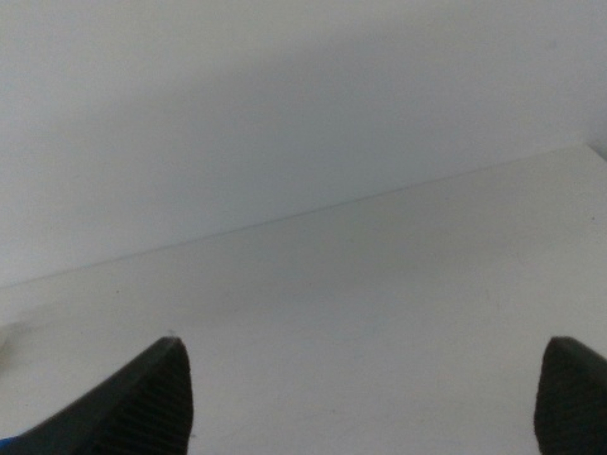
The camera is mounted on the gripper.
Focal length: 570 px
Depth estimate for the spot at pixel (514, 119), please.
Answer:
59.8 centimetres
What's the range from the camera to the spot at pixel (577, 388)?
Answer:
9.9 centimetres
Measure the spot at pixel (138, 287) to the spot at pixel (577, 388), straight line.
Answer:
57.2 centimetres
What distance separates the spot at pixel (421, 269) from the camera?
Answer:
48.4 centimetres
